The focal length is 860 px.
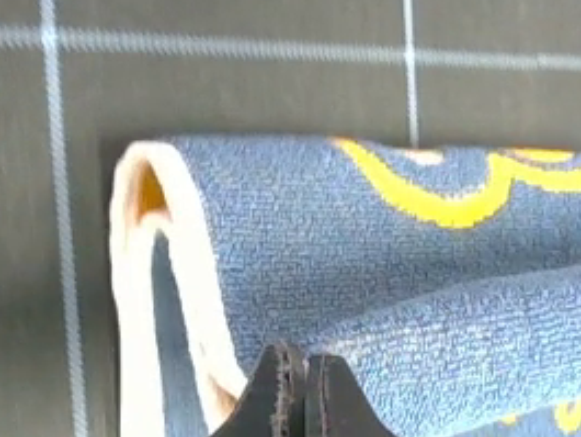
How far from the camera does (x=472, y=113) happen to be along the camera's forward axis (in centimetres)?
26.4

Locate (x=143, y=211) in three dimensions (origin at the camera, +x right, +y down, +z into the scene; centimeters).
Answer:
(-3.3, -0.1, 19.4)

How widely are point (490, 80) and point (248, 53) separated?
0.282ft

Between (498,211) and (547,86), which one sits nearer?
(498,211)

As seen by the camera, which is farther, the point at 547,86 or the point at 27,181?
the point at 547,86

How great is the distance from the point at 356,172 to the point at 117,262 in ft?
0.20

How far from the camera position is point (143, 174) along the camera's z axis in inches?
7.55

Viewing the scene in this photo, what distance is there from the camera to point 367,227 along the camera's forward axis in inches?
8.02

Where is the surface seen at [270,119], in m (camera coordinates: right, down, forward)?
(-0.005, -0.025, 0.225)

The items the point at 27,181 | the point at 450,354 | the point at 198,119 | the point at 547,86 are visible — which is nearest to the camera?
the point at 450,354

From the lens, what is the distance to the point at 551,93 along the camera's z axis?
0.28m

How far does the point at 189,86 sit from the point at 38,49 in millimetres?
37

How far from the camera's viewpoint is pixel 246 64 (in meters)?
0.22

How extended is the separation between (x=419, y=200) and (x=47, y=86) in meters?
0.09

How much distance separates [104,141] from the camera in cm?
20.1

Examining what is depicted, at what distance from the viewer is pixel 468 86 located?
26.3cm

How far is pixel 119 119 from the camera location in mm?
203

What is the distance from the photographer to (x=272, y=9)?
0.740ft

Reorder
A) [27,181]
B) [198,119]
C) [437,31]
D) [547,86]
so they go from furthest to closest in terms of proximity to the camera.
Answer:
[547,86] → [437,31] → [198,119] → [27,181]

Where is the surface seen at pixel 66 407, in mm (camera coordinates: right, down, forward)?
(-51, 43, 195)

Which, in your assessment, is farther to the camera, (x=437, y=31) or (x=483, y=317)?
(x=437, y=31)

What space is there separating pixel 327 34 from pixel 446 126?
0.158 ft

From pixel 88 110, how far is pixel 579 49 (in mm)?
173
